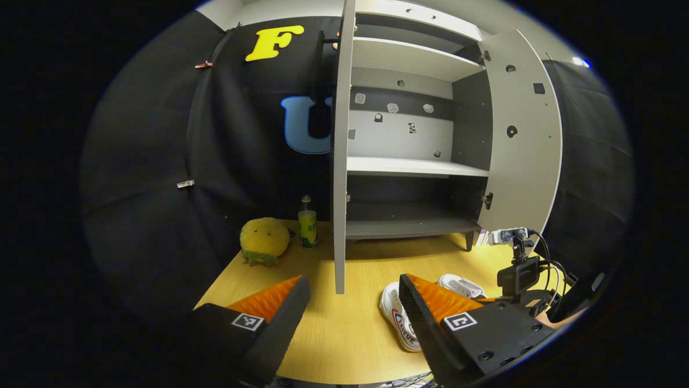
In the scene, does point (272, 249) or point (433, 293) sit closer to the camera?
point (433, 293)

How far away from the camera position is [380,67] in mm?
580

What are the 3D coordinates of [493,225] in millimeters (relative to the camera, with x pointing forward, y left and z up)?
(426, -451, -111)

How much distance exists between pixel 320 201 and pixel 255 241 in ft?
1.248

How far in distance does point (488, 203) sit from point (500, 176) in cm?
10.7

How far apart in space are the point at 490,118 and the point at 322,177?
699 mm

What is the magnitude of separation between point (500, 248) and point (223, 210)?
1229 mm

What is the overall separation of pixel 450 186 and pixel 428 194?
106mm

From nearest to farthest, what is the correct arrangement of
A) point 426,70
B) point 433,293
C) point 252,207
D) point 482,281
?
1. point 433,293
2. point 482,281
3. point 426,70
4. point 252,207

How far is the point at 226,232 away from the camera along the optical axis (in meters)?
0.805

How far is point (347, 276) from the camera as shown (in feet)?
1.530

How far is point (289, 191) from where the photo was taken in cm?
79.4

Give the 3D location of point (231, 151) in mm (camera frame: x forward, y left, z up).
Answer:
(728, 525, 217)

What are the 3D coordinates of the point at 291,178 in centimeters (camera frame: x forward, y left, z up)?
(77.7, 22.6, 7.4)

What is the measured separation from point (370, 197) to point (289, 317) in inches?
26.23

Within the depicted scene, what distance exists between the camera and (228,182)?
2.475ft

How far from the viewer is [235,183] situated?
772 millimetres

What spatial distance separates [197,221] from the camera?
0.672 metres

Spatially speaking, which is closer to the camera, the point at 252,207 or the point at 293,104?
the point at 293,104

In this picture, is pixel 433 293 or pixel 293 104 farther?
pixel 293 104

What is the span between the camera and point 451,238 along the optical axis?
2.060ft

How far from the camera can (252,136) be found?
716mm

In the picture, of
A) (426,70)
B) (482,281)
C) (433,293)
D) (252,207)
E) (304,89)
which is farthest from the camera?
(252,207)
